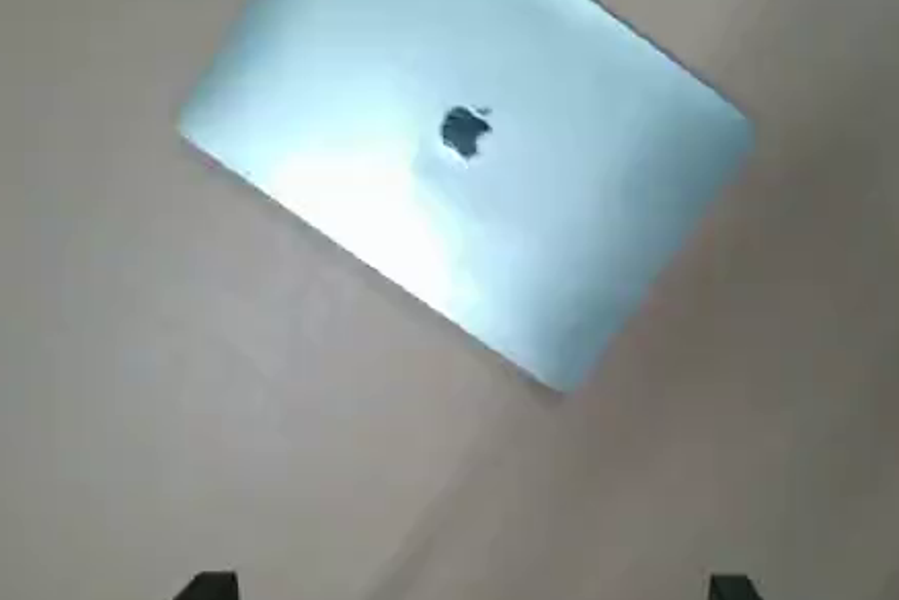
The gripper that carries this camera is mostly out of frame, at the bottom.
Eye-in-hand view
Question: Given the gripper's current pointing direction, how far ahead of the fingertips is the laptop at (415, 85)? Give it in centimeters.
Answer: roughly 35.3 cm

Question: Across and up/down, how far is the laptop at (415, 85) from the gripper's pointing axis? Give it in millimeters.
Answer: left 62 mm; up 156 mm

